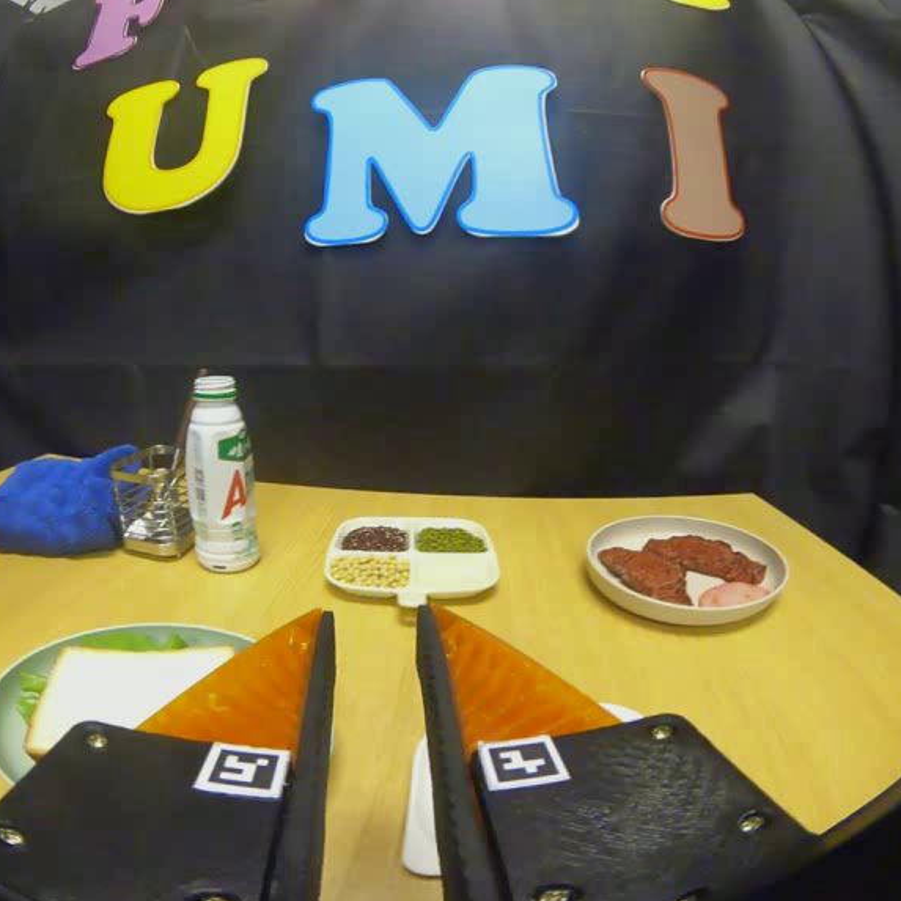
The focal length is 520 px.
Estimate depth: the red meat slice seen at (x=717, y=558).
0.408m
